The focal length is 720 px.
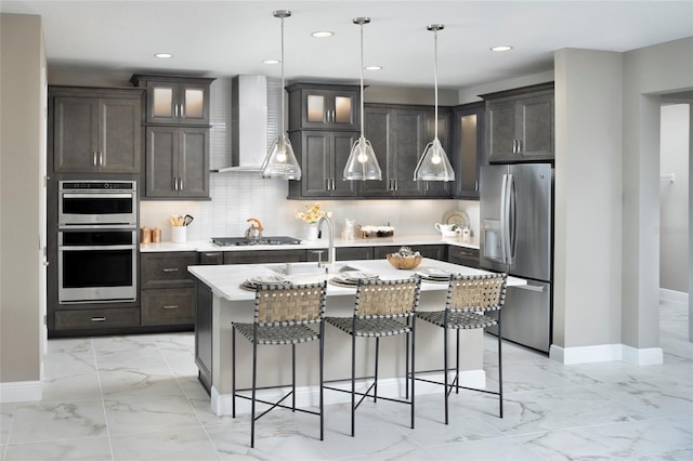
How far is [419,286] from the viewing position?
452 cm

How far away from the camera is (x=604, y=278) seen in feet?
20.5

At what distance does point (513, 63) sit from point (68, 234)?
14.6 feet

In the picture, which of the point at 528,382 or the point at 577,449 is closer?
the point at 577,449

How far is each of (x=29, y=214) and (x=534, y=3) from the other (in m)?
3.65

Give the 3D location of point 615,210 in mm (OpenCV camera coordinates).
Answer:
(2321, -173, 6250)

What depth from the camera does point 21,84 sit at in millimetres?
4910

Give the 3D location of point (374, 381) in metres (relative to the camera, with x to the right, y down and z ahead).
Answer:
(0.19, 1.04, 5.00)

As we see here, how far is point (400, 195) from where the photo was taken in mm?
8242

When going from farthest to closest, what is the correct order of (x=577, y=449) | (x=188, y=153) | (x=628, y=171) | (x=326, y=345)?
(x=188, y=153) → (x=628, y=171) → (x=326, y=345) → (x=577, y=449)

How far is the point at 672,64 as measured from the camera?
5727 millimetres

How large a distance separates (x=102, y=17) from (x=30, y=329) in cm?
221

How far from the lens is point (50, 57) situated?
6.50 meters

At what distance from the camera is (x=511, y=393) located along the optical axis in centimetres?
520

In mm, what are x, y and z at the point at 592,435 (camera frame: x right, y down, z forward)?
(1478, 1231, 4348)

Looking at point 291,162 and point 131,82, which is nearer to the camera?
point 291,162

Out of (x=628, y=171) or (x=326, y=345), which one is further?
(x=628, y=171)

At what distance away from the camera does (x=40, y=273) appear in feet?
16.5

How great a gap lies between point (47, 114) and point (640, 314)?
552 cm

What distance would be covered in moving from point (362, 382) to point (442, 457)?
3.83 feet

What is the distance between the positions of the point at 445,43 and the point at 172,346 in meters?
3.60

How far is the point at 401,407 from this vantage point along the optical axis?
16.0 ft

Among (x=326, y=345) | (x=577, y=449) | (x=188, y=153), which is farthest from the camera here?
(x=188, y=153)
